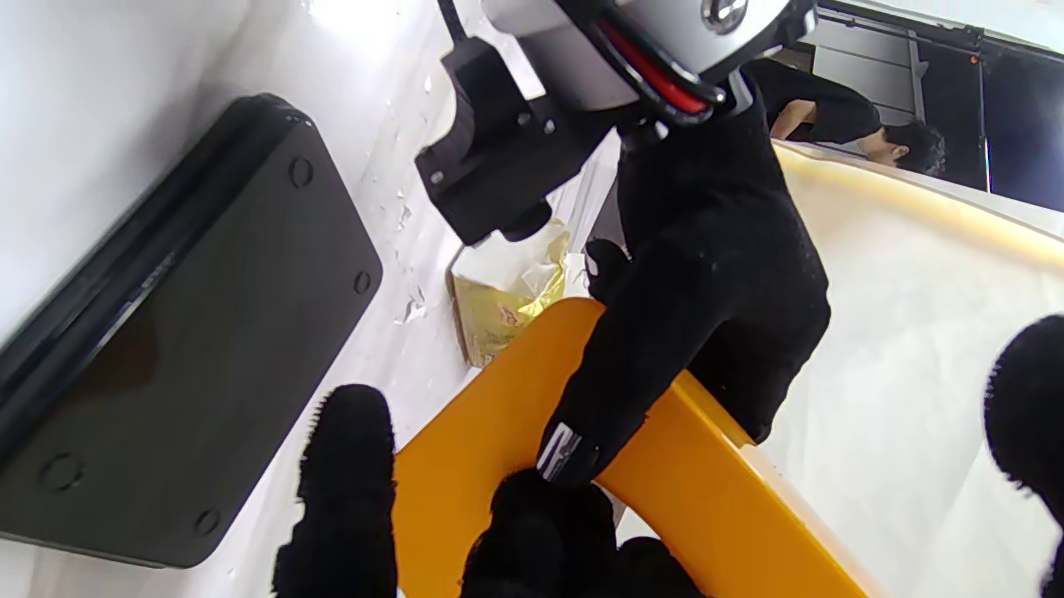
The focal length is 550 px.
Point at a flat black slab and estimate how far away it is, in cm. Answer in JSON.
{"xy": [143, 339], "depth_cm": 16.3}
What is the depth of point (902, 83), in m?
3.303
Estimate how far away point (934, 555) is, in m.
0.663
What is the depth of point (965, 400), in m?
0.795
